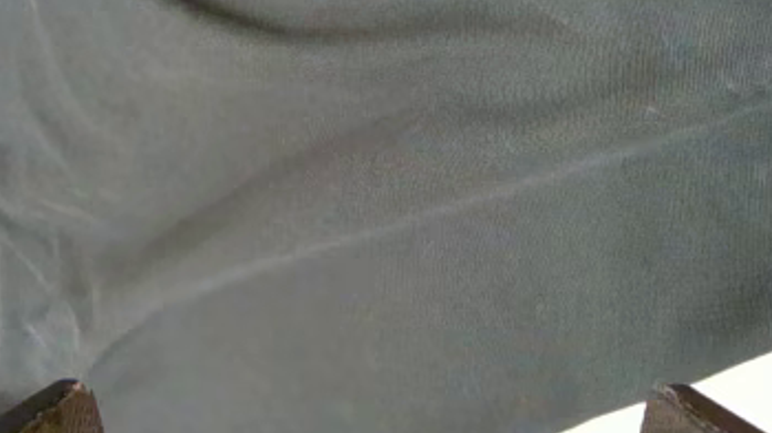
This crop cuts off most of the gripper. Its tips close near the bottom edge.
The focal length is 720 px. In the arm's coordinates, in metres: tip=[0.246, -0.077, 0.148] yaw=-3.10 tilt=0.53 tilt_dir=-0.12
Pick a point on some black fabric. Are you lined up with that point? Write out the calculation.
Black fabric: pixel (391, 104)
Going straight down, the gripper lands at: (623, 121)
Error right in the image: about -0.083 m
Error up in the image: about -0.008 m (measured in the arm's xy plane; from this camera angle, the point appears above the landing spot)
Image right, in the arm's axes = (cos(yaw), sin(yaw)) = (cos(-3.10), sin(-3.10)) = (-0.999, -0.042)
Image up, in the arm's axes = (-sin(yaw), cos(yaw)) = (0.042, -0.999)
Move = error right * image right + error up * image up = -0.083 * (-0.999, -0.042) + (-0.008) * (0.042, -0.999) = (0.083, 0.011) m
New position = tip + move = (0.246, -0.077) + (0.083, 0.011) = (0.329, -0.066) m
Distance to move = sqrt(0.083^2 + 0.011^2) = 0.084 m
Lined up (within 0.02 m)? 0.084 >= 0.02, so no
